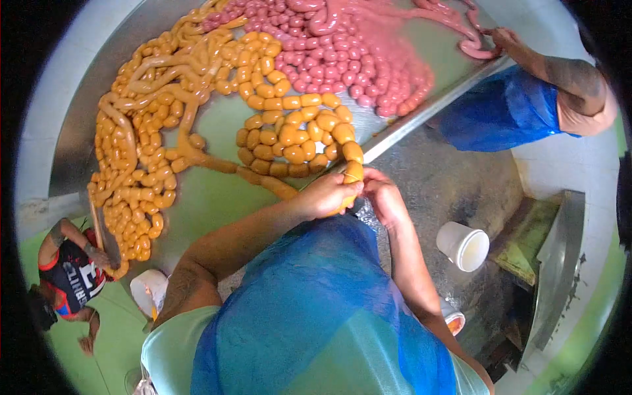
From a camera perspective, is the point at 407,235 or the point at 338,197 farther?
the point at 407,235

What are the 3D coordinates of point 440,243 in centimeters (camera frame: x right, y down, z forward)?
(91.0, 32.0, 138.4)

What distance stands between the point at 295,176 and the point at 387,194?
229 millimetres

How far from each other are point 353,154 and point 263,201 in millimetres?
261

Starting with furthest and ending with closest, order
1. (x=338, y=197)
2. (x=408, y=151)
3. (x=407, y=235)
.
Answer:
(x=408, y=151) > (x=407, y=235) > (x=338, y=197)

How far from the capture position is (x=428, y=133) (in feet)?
4.205

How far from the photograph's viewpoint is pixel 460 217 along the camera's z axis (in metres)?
1.462

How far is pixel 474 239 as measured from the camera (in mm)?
1100

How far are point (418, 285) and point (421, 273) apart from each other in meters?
0.024

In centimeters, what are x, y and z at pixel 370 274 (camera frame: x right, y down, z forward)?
(7.2, 11.4, 30.2)

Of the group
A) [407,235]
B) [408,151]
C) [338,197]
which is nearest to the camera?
[338,197]

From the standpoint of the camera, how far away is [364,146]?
534mm

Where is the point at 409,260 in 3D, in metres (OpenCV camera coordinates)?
(0.169, 0.117, 0.368)

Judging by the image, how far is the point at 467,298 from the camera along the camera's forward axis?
63.50 inches

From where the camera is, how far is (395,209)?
367 millimetres

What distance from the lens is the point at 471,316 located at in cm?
164.5

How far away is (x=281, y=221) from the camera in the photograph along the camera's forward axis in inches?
12.62

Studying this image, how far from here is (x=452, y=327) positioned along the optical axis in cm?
133.7

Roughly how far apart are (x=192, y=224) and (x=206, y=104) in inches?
14.59

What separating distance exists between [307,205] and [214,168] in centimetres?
34.0

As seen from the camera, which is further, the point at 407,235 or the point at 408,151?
the point at 408,151

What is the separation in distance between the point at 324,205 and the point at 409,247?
0.636 feet
